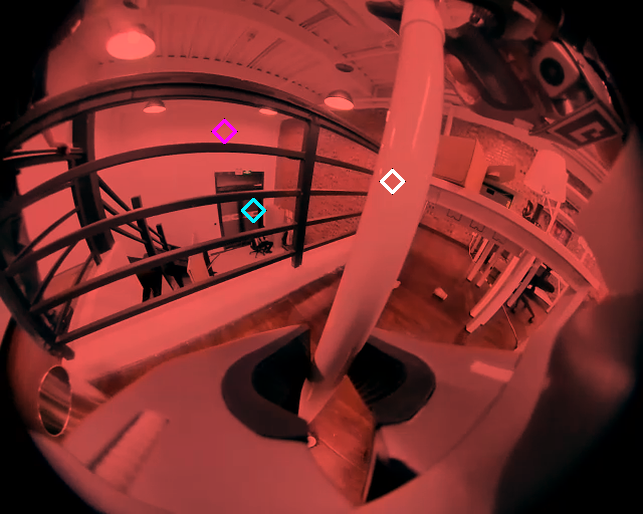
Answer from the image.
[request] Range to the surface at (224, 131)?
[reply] The depth is 11.8 feet.
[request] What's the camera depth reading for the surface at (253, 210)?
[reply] Approximately 20.3 feet.
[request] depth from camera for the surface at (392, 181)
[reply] Depth: 0.2 feet.
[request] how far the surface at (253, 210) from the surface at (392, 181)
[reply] ~23.3 feet
